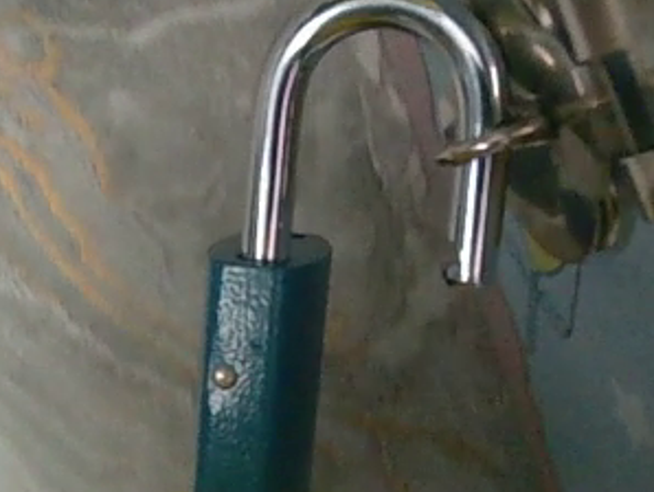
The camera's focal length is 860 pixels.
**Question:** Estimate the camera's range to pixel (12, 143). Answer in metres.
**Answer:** 0.102

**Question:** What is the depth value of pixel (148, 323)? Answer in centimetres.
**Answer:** 10.6

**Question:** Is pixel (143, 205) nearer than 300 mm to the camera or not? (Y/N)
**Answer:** Y

